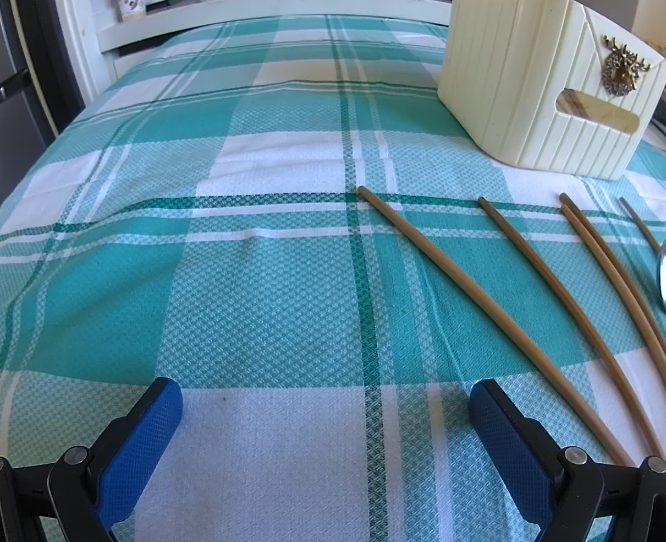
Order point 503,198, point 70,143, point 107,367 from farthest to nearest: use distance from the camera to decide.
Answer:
point 70,143
point 503,198
point 107,367

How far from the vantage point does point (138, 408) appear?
8.0 centimetres

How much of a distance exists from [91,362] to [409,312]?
0.427 ft

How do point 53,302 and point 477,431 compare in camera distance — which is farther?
point 53,302

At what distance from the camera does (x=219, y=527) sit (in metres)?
0.08

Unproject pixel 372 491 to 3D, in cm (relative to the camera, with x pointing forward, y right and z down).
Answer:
(8.8, 1.3, 6.7)

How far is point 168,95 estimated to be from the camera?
0.873ft

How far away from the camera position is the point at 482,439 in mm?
92

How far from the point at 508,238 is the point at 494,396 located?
0.10 metres

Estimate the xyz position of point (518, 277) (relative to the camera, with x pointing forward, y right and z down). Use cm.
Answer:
(14.1, 8.6, 0.2)

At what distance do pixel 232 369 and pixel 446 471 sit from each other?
8.0 cm

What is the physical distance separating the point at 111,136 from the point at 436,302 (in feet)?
0.87

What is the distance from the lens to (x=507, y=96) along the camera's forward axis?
0.555 ft

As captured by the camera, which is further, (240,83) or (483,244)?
(240,83)

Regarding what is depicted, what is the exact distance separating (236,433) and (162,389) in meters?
0.03

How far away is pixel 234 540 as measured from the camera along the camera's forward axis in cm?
7.5

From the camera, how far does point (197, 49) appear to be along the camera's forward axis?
1.229 ft

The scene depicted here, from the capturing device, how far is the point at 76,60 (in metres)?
0.41

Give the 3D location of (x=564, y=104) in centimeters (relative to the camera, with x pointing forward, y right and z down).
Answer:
(15.8, 14.5, -10.6)

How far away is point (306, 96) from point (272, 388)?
0.23m

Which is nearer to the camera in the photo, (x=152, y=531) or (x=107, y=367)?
(x=152, y=531)

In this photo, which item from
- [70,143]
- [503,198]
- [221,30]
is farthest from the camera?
[221,30]

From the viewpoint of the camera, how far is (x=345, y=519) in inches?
3.23
